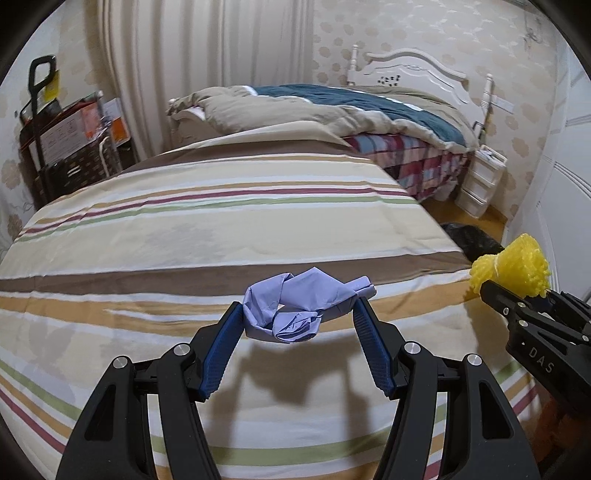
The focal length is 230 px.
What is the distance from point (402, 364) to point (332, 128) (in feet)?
1.688

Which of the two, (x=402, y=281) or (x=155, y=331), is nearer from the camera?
(x=155, y=331)

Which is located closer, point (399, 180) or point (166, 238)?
point (166, 238)

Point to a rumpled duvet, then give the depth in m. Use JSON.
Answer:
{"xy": [332, 110], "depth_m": 0.469}

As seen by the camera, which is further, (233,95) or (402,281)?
(233,95)

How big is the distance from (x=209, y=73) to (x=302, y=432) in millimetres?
2139

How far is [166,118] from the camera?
140.0cm

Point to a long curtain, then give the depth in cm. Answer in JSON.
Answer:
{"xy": [207, 66], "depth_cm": 131.4}

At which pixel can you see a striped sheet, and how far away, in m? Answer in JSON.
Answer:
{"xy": [229, 236], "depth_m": 0.210}

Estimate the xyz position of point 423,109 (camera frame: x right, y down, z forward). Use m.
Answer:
(0.954, -1.049, 1.274)

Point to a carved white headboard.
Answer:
(417, 70)

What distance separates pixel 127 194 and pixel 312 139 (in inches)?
12.84

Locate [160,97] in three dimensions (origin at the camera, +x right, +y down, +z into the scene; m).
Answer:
(-1.074, -1.188, 1.244)

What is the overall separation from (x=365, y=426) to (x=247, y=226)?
0.197 m

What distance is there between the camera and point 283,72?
1785mm

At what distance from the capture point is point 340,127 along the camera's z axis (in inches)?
18.91

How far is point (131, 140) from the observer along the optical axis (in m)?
1.253

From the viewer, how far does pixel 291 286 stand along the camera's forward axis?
112mm

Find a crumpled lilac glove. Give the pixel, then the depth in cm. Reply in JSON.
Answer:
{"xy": [295, 310], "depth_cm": 10.7}

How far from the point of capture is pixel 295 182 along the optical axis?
0.953 ft

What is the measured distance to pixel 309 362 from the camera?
129mm

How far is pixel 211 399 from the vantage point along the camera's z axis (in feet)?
0.347
